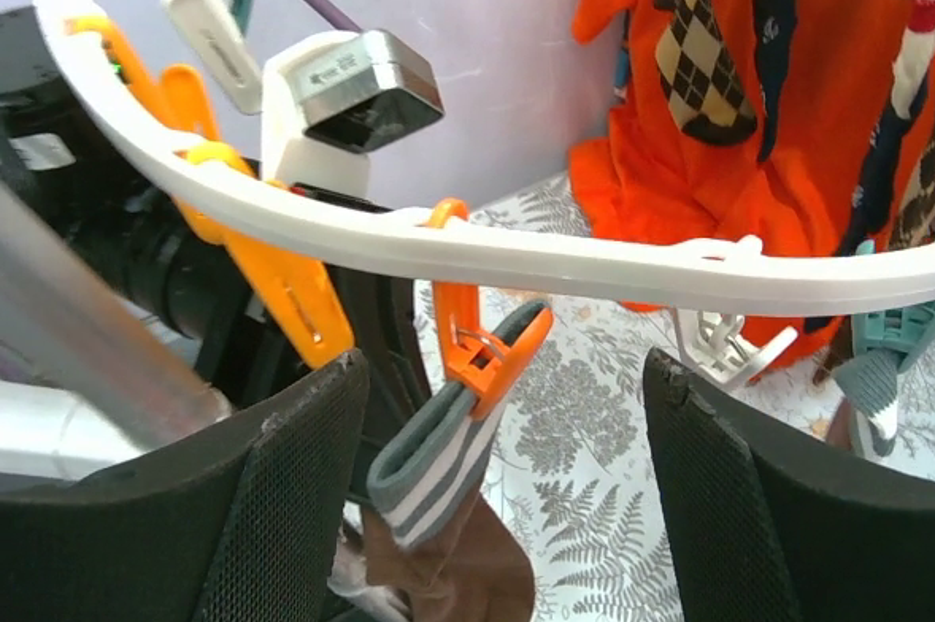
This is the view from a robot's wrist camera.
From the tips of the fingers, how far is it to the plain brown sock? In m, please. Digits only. 0.198
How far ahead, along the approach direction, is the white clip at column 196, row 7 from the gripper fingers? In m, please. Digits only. 0.127
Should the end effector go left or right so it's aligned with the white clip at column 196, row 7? left
